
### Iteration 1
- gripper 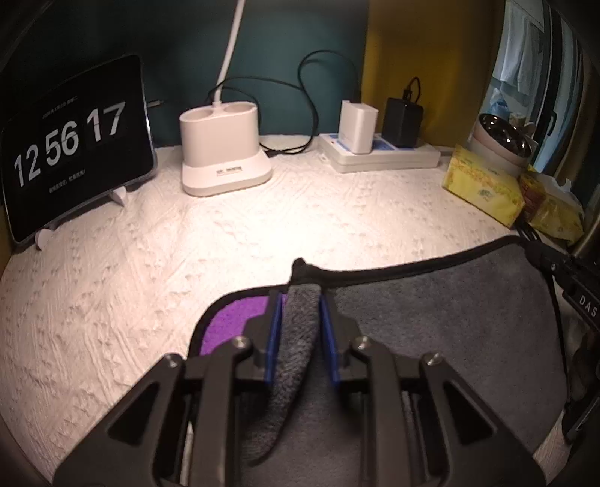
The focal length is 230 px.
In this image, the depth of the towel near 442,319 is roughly 128 millimetres.
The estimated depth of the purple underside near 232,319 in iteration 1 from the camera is 130 millimetres.

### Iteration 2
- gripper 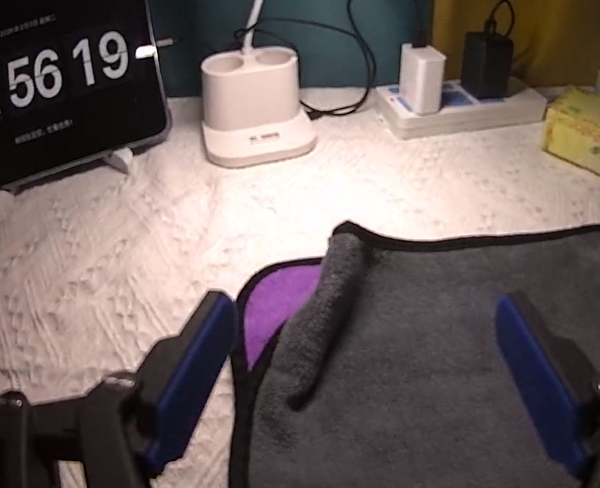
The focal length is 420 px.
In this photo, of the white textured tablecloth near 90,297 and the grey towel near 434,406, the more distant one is the white textured tablecloth.
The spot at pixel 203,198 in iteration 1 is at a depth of 214 millimetres.
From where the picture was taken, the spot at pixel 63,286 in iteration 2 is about 264 millimetres away.
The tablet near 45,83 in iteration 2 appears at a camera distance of 321 millimetres.
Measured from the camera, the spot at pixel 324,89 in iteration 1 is 259 millimetres away.
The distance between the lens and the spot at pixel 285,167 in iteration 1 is 262 millimetres.
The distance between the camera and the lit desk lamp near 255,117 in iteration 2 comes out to 380 millimetres.
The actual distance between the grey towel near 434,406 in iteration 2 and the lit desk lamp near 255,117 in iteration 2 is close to 294 millimetres.
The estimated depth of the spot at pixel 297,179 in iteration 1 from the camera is 244 millimetres.
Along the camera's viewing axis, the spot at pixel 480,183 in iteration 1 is 218 millimetres out.
